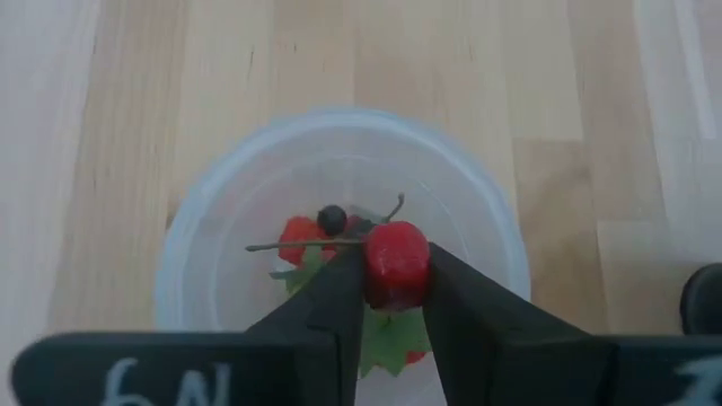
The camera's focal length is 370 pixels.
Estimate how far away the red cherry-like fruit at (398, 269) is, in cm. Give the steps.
True span ≈ 2.1 cm
Edges: (396, 222), (400, 309)
Span in pixels = √((400 − 396)² + (309 − 222)²) = 87 px
Depth = focal length × true span ÷ span in pixels = 370 × 2.1 ÷ 87 = 8.9 cm
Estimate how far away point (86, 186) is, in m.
0.18
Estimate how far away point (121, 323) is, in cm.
16.7
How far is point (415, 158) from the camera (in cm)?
12.2
